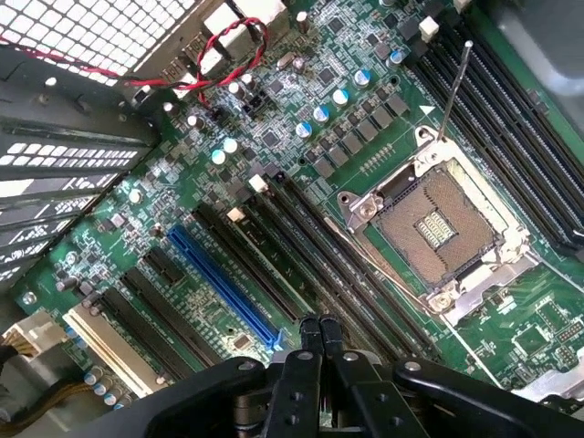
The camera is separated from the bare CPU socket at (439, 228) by 8 inches.
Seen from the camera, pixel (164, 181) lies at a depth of 8 inches.
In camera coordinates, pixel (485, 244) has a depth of 8 inches.
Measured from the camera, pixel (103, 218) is 9 inches away.
